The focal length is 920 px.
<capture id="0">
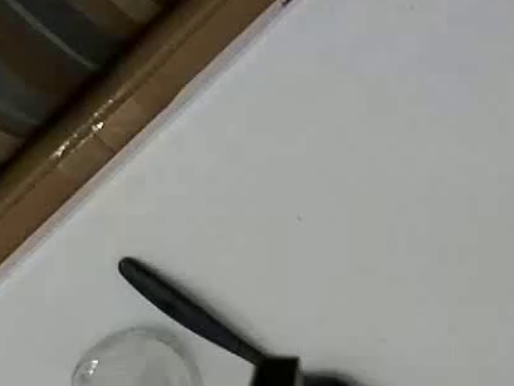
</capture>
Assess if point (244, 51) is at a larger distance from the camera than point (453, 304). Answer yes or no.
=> No.
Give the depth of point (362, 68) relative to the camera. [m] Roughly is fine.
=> 0.59
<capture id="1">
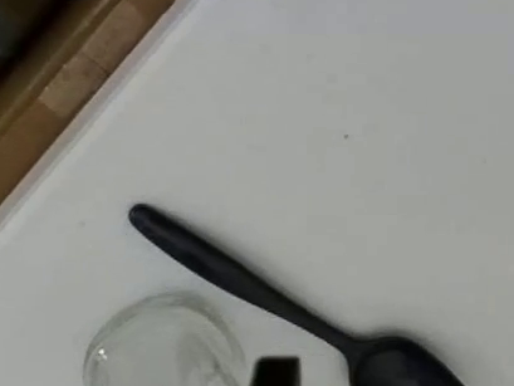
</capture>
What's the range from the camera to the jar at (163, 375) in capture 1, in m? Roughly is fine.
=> 0.46
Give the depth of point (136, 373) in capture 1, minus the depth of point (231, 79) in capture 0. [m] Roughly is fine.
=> -0.11
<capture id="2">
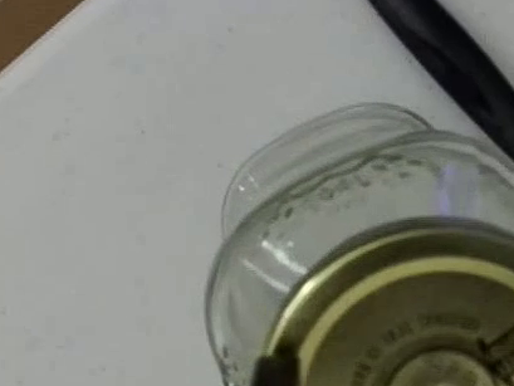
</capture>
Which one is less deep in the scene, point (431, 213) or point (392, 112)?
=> point (431, 213)
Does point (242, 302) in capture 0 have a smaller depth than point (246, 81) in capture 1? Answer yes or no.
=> No.
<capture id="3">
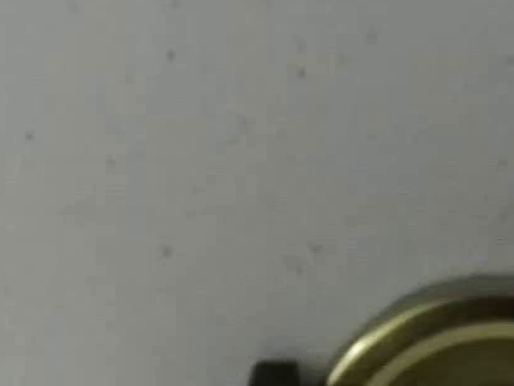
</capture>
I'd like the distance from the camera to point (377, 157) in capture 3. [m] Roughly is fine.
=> 0.15
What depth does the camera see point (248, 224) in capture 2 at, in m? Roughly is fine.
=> 0.21
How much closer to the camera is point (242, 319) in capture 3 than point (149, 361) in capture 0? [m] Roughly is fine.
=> 0.47
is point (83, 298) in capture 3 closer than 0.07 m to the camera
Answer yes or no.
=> No.
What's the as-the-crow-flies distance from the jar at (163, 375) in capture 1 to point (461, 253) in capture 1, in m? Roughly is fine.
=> 0.20
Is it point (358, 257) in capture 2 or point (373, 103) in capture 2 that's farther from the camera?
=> point (373, 103) in capture 2
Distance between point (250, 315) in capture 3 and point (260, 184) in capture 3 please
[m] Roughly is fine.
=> 0.02
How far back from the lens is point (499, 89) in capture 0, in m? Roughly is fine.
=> 0.60
